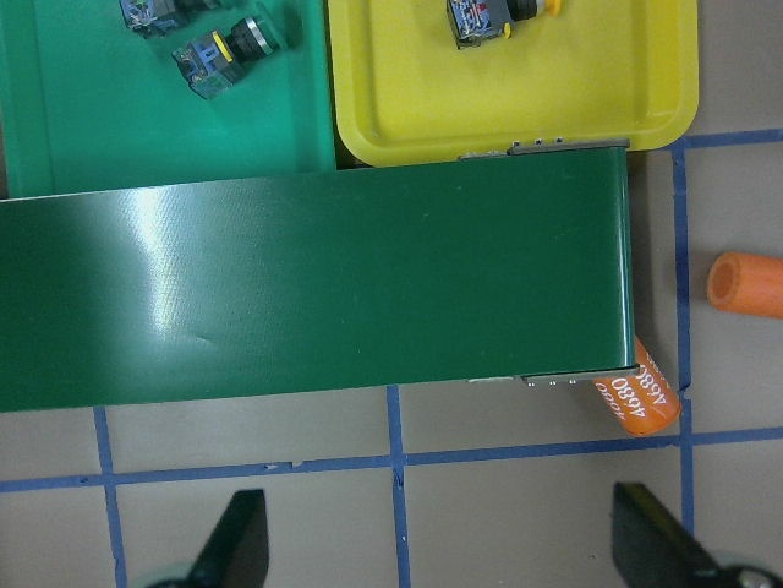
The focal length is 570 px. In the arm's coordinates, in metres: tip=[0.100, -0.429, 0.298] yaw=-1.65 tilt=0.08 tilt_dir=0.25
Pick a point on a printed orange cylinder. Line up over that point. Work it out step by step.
Printed orange cylinder: at (642, 401)
Where the gripper would land: (422, 367)
Error right in the picture: about 0.161 m
Error up in the picture: about -0.032 m
Picture right, in the arm's axes = (cos(yaw), sin(yaw)) = (cos(-1.65), sin(-1.65)) = (-0.079, -0.997)
Picture up, in the arm's axes = (-sin(yaw), cos(yaw)) = (0.997, -0.079)
Move = error right * picture right + error up * picture up = 0.161 * (-0.079, -0.997) + (-0.032) * (0.997, -0.079) = (-0.045, -0.158) m
New position = tip + move = (0.100, -0.429) + (-0.045, -0.158) = (0.055, -0.587) m
Distance to move = sqrt((-0.045)^2 + (-0.158)^2) = 0.164 m
Lined up before the move (within 0.02 m)? 0.164 >= 0.02, so no
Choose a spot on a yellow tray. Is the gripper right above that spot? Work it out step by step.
Yellow tray: at (604, 70)
Where the gripper would land: (422, 367)
Error right in the picture: about 0.145 m
Error up in the picture: about 0.217 m
Picture right, in the arm's axes = (cos(yaw), sin(yaw)) = (cos(-1.65), sin(-1.65)) = (-0.079, -0.997)
Picture up, in the arm's axes = (-sin(yaw), cos(yaw)) = (0.997, -0.079)
Move = error right * picture right + error up * picture up = 0.145 * (-0.079, -0.997) + 0.217 * (0.997, -0.079) = (0.205, -0.162) m
New position = tip + move = (0.100, -0.429) + (0.205, -0.162) = (0.305, -0.591) m
Distance to move = sqrt(0.205^2 + (-0.162)^2) = 0.261 m
Lined up (within 0.02 m)? 0.261 >= 0.02, so no
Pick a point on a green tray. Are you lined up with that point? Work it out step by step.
Green tray: at (102, 115)
Where the gripper would land: (422, 367)
Error right in the picture: about -0.248 m
Error up in the picture: about 0.194 m
Picture right, in the arm's axes = (cos(yaw), sin(yaw)) = (cos(-1.65), sin(-1.65)) = (-0.079, -0.997)
Picture up, in the arm's axes = (-sin(yaw), cos(yaw)) = (0.997, -0.079)
Move = error right * picture right + error up * picture up = -0.248 * (-0.079, -0.997) + 0.194 * (0.997, -0.079) = (0.213, 0.232) m
New position = tip + move = (0.100, -0.429) + (0.213, 0.232) = (0.313, -0.197) m
Distance to move = sqrt(0.213^2 + 0.232^2) = 0.315 m
Lined up (within 0.02 m)? 0.315 >= 0.02, so no
